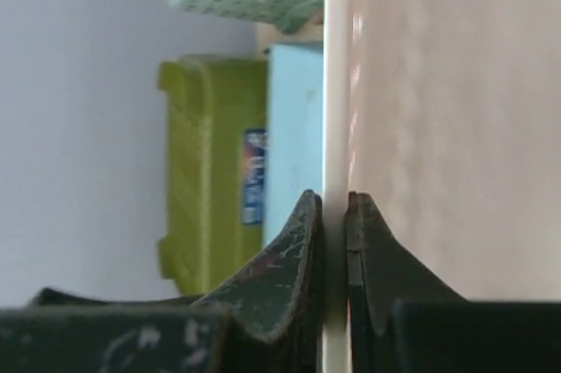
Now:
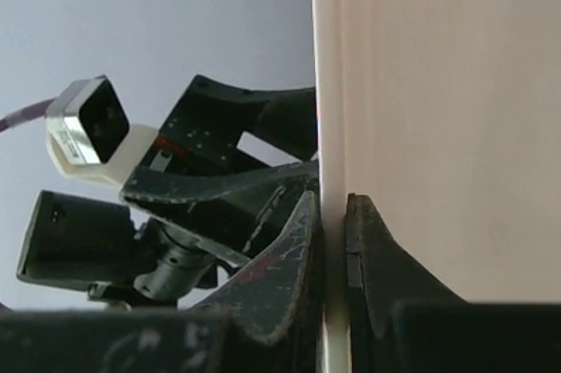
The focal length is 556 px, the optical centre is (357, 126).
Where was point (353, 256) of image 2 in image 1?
on the gripper
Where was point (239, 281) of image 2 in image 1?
on the gripper
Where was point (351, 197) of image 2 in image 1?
on the gripper
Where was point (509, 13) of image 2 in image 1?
hidden
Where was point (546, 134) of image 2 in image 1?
out of view
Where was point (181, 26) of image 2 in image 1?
out of view
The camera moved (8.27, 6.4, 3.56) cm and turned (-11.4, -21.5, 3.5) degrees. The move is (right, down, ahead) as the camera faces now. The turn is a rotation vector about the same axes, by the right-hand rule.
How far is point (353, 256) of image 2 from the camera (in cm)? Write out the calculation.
In image 1: it moves with the camera, so can't triangulate
Depth ≈ 9.9 cm
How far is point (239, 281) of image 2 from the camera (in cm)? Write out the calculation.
In image 1: it moves with the camera, so can't triangulate
Depth ≈ 8.5 cm
